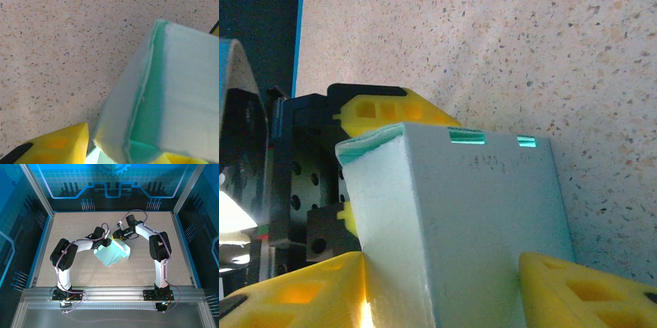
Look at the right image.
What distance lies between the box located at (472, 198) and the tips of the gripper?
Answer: around 2.7 centimetres
